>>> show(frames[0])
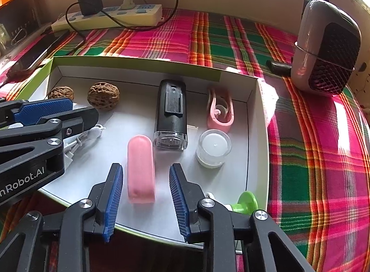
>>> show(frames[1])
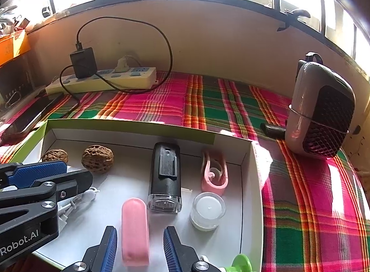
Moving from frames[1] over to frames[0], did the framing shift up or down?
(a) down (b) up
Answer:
a
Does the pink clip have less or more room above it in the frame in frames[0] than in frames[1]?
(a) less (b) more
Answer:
a
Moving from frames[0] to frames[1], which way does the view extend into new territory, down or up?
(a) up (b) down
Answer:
a
